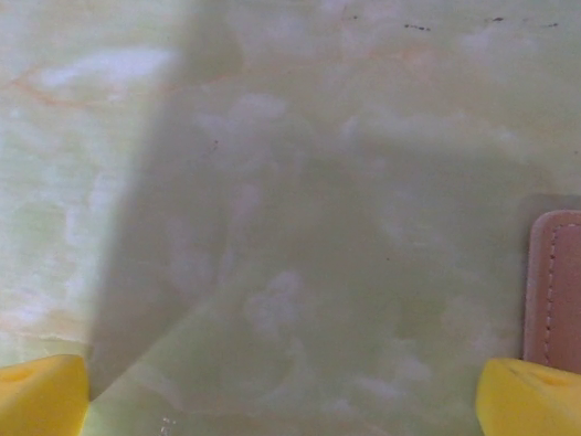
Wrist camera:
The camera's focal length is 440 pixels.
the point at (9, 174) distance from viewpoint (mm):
93
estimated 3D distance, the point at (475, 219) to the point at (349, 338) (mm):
37
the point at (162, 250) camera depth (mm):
94
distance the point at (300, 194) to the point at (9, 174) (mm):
64
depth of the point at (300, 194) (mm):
93
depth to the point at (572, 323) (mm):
91
